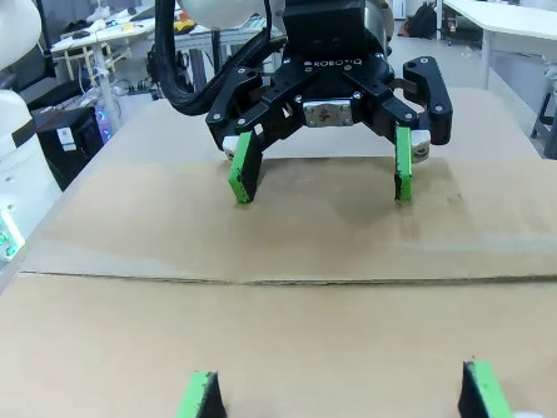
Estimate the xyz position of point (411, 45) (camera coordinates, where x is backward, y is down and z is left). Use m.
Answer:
(-3.940, -1.554, -1.205)

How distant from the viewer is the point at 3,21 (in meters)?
0.56

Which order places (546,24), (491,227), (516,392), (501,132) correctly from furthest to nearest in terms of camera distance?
(546,24)
(501,132)
(491,227)
(516,392)

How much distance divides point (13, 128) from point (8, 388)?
55.7 centimetres

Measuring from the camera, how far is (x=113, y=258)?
0.796 feet

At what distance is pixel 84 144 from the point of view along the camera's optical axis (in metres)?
1.95

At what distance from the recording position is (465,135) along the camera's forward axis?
548mm

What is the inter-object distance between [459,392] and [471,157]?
419mm

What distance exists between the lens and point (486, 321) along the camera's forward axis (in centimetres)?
17.7

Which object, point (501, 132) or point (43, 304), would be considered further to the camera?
point (501, 132)

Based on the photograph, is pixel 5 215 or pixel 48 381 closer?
pixel 48 381

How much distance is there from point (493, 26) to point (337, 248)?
1226mm

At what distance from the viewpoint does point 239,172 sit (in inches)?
10.17

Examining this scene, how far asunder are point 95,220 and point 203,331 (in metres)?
0.13

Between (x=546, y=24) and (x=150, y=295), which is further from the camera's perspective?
(x=546, y=24)

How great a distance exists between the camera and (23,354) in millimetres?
172

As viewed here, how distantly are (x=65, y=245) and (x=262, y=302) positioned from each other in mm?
137

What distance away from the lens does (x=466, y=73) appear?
3.19m

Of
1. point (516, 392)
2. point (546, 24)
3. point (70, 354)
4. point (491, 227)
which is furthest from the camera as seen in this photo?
point (546, 24)

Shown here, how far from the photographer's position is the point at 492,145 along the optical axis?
519 mm

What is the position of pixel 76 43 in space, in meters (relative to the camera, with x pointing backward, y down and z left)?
(-1.828, -0.757, 0.919)

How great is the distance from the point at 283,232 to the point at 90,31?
7.120 ft

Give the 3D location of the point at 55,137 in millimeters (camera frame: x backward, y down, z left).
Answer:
(-1863, -337, 1005)
